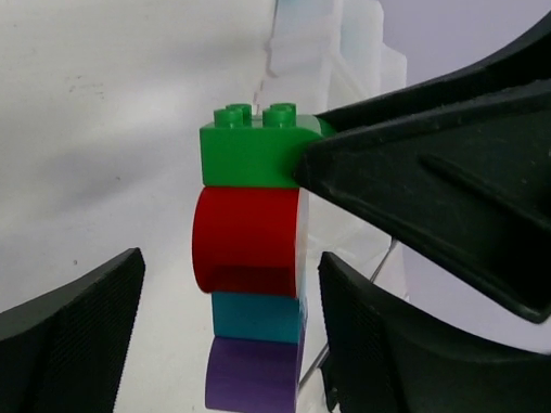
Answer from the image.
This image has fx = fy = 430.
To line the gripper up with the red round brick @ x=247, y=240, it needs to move 0.7 centimetres to the right.
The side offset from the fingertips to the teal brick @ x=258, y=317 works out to 1.1 centimetres to the right.
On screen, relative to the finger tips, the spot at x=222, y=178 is higher.
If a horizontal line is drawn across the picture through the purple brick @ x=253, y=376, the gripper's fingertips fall above it.
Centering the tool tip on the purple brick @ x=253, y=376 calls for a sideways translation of 0.9 centimetres to the right.
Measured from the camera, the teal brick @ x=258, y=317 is 14.7 centimetres away.
